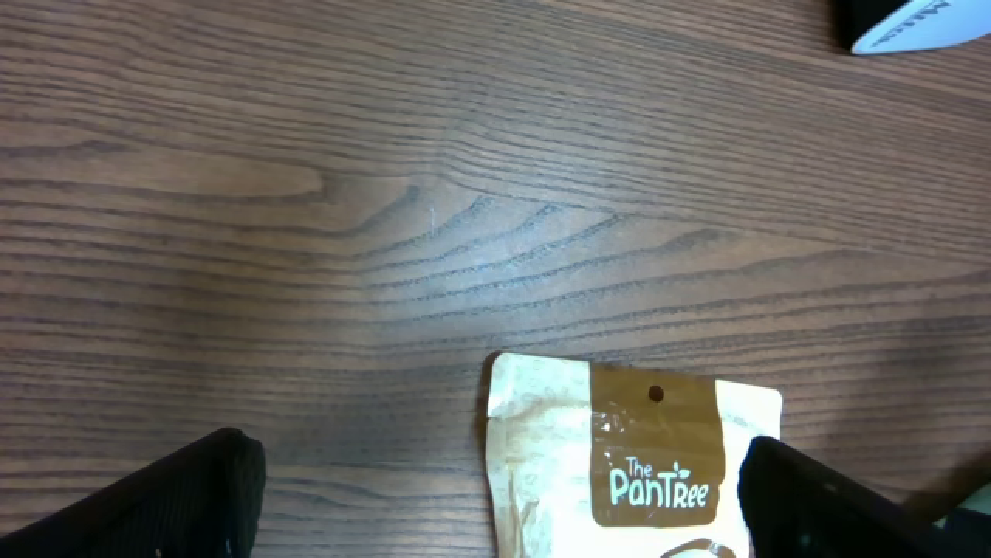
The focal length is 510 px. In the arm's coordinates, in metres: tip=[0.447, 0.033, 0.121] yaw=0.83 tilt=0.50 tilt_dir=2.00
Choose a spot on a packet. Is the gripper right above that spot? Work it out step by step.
Packet: at (617, 444)
Where the gripper would land: (433, 359)
Gap right in the picture ≈ 0.076 m
Gap up in the picture ≈ -0.035 m
Picture right, in the arm's axes = (cos(yaw), sin(yaw)) = (cos(0.83), sin(0.83)) = (0.675, 0.738)
Picture up, in the arm's axes = (-sin(yaw), cos(yaw)) = (-0.738, 0.675)
Move = gap right × picture right + gap up × picture up = 0.076 × (0.675, 0.738) + (-0.035) × (-0.738, 0.675) = (0.077, 0.032) m
Target = tip + move = (0.447, 0.033) + (0.077, 0.032) = (0.524, 0.065) m
Length of the move = √(0.077² + 0.032²) = 0.083 m
Lined up (within 0.02 m)? 0.083 ≥ 0.02, so no
